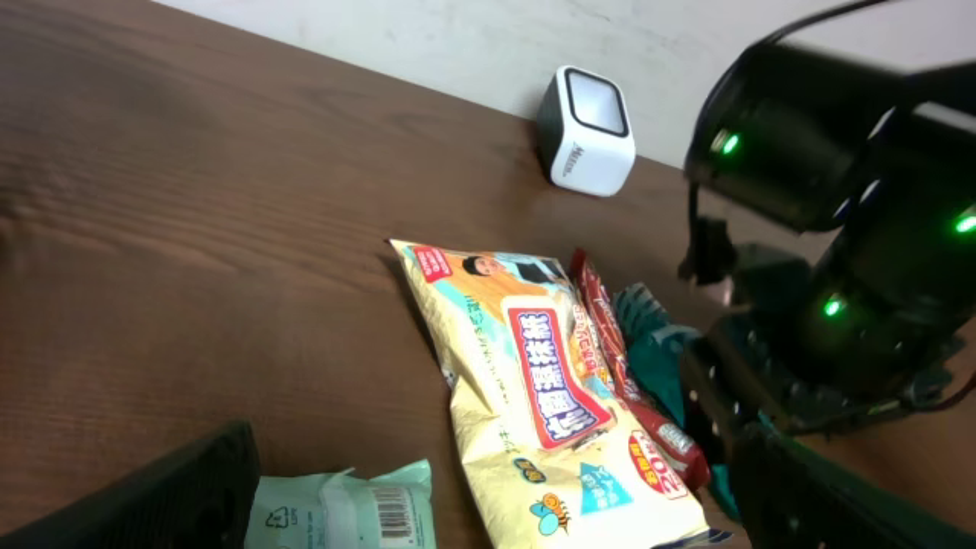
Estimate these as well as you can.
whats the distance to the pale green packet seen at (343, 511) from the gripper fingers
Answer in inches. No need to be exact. 5in
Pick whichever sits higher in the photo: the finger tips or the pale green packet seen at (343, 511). the finger tips
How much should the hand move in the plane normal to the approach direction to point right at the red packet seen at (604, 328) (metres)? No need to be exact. right by 0.07m, down by 0.10m
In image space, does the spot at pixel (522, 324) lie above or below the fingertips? above
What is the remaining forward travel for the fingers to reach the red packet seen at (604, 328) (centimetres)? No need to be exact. 20cm
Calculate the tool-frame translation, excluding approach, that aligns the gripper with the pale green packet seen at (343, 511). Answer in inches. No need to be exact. left by 2in, down by 4in
